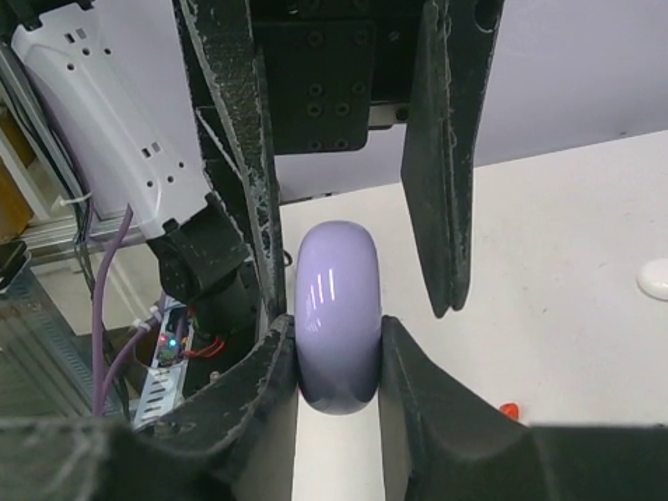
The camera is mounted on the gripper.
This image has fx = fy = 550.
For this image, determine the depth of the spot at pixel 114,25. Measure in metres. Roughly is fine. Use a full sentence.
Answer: From the look of it, the spot at pixel 114,25 is 0.69 m from the camera.
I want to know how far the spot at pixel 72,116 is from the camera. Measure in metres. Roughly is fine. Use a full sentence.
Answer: The camera sees the spot at pixel 72,116 at a depth of 0.46 m.
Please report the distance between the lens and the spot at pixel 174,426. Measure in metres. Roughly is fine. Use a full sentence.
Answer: From the look of it, the spot at pixel 174,426 is 0.08 m from the camera.
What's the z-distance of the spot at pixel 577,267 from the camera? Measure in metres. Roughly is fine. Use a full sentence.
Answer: From the viewpoint of this photo, the spot at pixel 577,267 is 0.55 m away.
